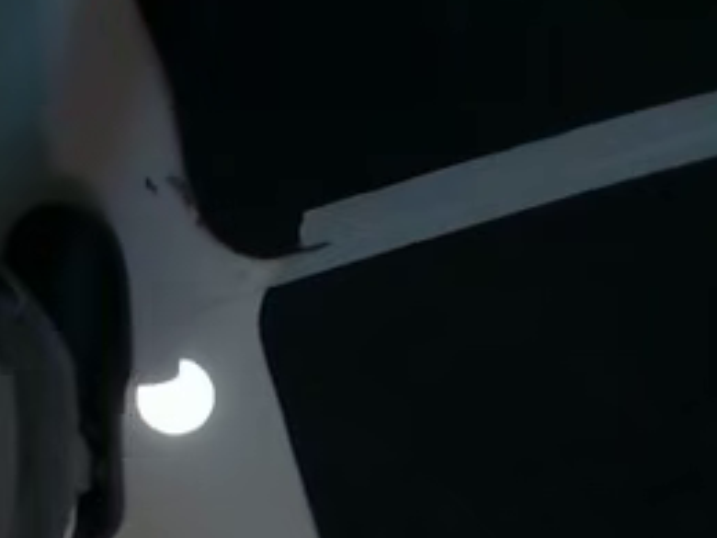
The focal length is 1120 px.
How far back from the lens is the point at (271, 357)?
23.6 in
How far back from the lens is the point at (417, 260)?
23.4 in
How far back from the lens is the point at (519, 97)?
23.0 in
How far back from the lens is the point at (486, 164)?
23.2 in
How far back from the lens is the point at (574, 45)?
22.9 in
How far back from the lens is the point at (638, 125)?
23.3 in
